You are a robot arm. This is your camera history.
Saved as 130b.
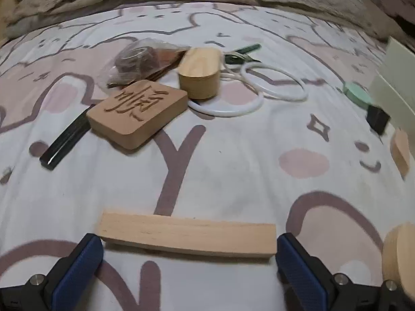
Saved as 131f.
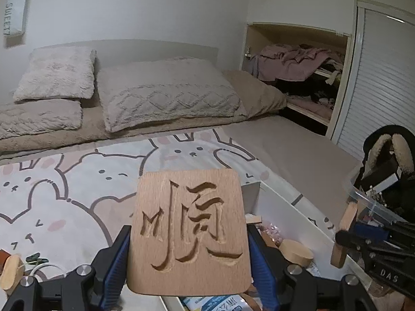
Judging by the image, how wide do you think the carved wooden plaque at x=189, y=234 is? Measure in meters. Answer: 0.060 m.
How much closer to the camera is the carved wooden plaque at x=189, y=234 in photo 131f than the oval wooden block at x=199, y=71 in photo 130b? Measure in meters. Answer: 0.070 m.
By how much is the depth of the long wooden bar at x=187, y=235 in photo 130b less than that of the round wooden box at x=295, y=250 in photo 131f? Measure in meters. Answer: 0.196 m.
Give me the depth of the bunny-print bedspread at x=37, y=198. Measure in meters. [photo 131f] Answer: 0.453 m.
